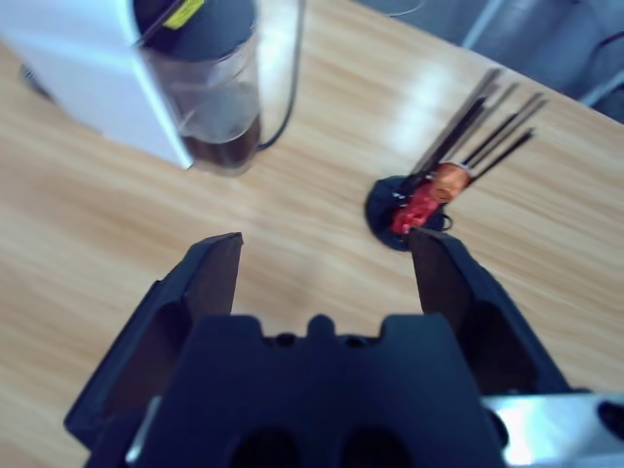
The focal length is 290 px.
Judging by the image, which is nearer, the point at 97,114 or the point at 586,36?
the point at 97,114

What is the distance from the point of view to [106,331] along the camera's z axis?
0.310 meters

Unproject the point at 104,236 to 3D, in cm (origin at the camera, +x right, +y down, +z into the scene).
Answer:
(-25.4, -1.3, 33.9)

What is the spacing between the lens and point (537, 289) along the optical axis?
393mm

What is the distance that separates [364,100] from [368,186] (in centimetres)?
15.0

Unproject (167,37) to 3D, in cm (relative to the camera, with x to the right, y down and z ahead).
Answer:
(-12.0, -16.5, 22.4)

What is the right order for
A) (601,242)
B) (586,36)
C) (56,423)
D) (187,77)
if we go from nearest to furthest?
(187,77)
(56,423)
(601,242)
(586,36)

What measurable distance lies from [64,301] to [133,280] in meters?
0.072

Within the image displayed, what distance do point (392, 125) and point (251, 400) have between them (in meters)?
0.468

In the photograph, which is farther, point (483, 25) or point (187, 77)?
point (483, 25)

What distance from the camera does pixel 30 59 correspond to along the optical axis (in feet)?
0.913

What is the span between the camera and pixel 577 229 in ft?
1.418

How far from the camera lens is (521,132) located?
475mm

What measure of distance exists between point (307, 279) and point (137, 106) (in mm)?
253

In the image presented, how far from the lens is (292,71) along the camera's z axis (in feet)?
1.478

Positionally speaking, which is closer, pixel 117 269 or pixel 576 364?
pixel 117 269

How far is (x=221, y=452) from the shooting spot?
0.039 m

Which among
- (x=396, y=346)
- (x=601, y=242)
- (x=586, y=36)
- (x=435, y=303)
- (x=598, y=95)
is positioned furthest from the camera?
(x=586, y=36)

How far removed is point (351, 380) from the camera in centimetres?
4.8

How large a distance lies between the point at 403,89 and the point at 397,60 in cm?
6.1

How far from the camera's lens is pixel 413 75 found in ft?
1.580

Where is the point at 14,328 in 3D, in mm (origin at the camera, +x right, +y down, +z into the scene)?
(-327, 86, 297)

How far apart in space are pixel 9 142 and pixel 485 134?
0.677 metres
